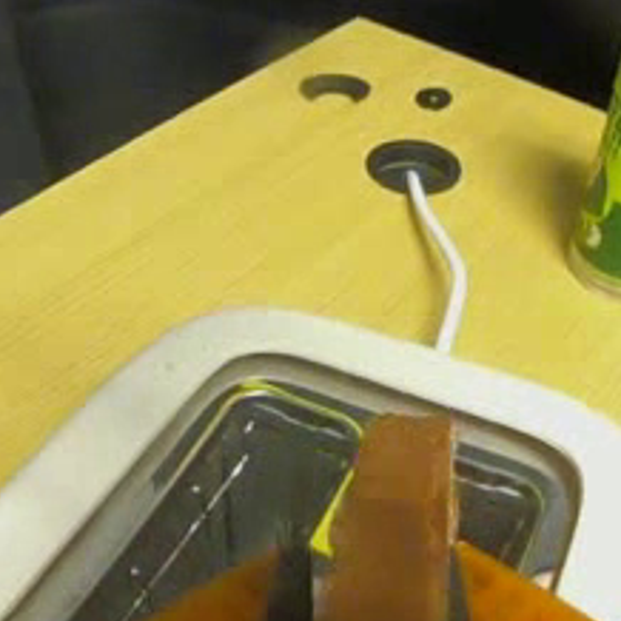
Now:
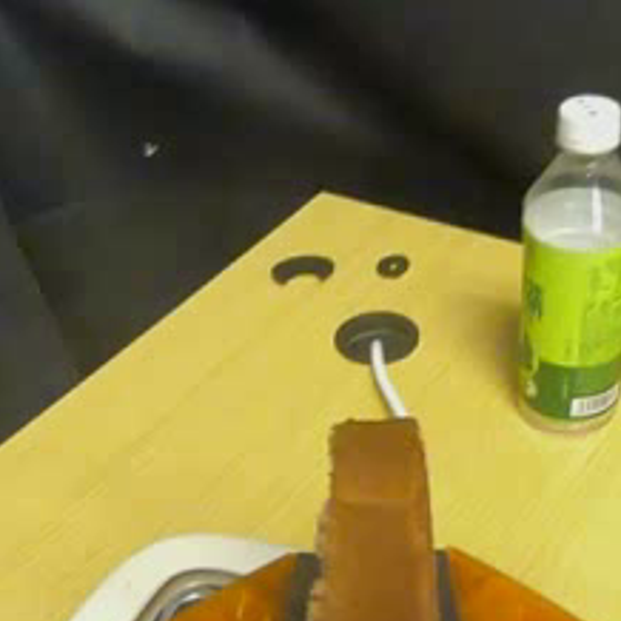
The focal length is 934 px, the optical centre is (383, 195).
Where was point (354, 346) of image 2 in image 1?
[388, 172]
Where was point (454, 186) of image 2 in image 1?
[506, 30]
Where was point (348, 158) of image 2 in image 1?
out of view
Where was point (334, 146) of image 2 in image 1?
out of view
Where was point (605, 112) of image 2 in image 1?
out of view
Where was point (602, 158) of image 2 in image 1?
out of view
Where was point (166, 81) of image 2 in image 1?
out of view
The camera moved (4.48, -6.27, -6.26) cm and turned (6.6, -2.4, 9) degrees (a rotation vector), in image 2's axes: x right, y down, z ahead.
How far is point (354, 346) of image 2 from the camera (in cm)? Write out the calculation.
In image 1: (388, 172)
Lens distortion: too large to triangulate
Estimated depth ≈ 59.9 cm
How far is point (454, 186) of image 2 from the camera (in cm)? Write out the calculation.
In image 1: (506, 30)
Lens distortion: too large to triangulate
Estimated depth ≈ 74.9 cm
